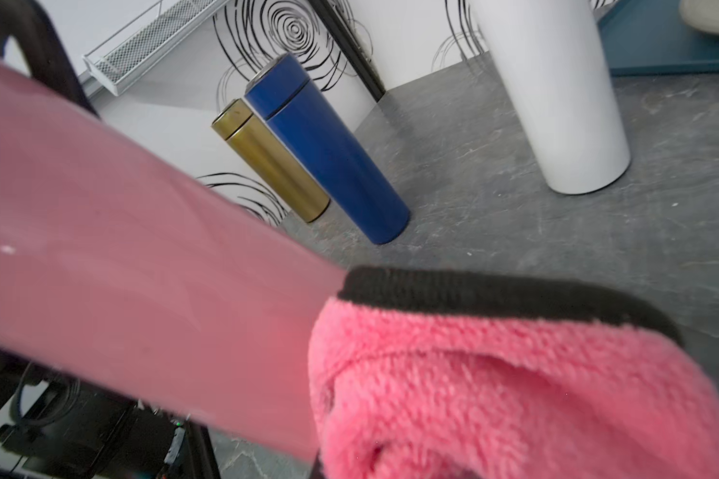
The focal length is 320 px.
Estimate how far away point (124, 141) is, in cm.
9.9
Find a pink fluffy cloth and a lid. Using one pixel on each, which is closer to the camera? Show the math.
Pink fluffy cloth: pixel (444, 359), depth ≈ 5.8 cm
Lid: pixel (281, 79), depth ≈ 30.3 cm
Compare the depths: 5.8 < 30.3
Answer: pink fluffy cloth
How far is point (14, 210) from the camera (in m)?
0.080
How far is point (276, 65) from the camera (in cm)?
29.9
